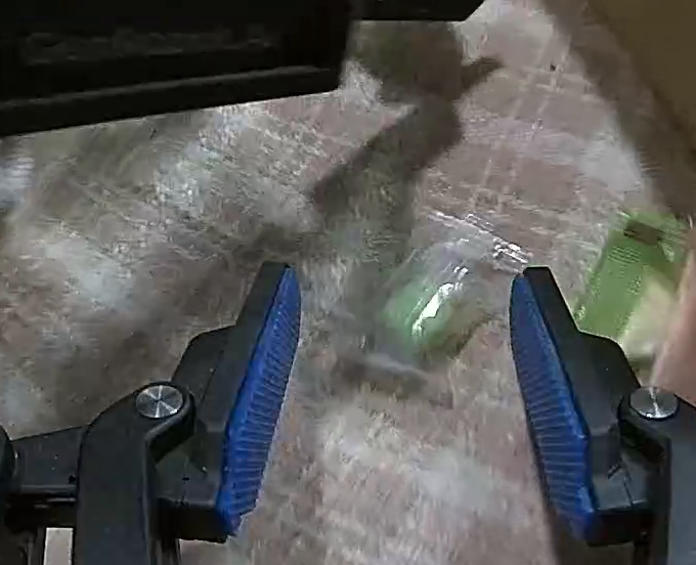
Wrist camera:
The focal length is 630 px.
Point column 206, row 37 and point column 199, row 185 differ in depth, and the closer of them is point column 206, row 37.
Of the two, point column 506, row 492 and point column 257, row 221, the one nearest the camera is point column 506, row 492.
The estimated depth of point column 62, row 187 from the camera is 0.169 m.
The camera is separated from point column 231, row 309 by 0.142 m.
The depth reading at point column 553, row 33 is 0.152 m.
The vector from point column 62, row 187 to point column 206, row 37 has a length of 0.118 m.
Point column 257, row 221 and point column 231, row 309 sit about 0.023 m from each other.
